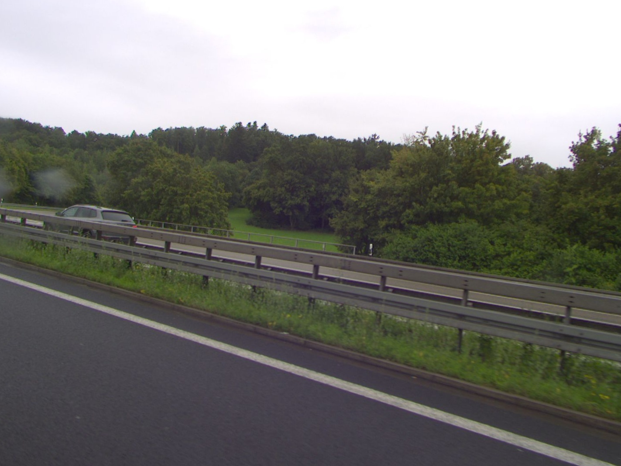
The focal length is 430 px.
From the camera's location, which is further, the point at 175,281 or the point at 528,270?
the point at 528,270

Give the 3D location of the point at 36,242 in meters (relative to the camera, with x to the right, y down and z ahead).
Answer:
(-7.72, 0.26, 12.17)

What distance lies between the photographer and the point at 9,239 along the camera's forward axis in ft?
43.0

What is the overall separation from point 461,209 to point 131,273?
68.8 feet

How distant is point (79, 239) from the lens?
10.7m

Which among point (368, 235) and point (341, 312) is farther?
point (368, 235)

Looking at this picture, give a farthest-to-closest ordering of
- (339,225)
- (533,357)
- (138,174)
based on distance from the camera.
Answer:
(138,174) > (339,225) > (533,357)

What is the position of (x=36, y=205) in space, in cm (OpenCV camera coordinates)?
(-5072, -484, 8003)

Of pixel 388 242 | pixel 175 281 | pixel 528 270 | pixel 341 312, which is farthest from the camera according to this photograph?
pixel 388 242

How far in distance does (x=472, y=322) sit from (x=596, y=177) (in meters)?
20.4

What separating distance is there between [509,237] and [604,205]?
451 centimetres

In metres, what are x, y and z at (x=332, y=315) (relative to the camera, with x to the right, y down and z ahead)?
(0.38, 1.34, 7.25)

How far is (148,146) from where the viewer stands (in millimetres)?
45064

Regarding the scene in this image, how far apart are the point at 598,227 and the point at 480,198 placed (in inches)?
328

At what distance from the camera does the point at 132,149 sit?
45138mm

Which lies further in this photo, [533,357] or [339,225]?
[339,225]

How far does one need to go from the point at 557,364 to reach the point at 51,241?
11.7 meters

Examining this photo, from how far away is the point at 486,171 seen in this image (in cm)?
2473

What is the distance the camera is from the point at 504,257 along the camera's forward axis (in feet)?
73.8

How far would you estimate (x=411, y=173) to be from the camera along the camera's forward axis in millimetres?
27547

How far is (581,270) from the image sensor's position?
777 inches

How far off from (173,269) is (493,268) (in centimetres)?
1798

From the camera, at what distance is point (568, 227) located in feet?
70.4
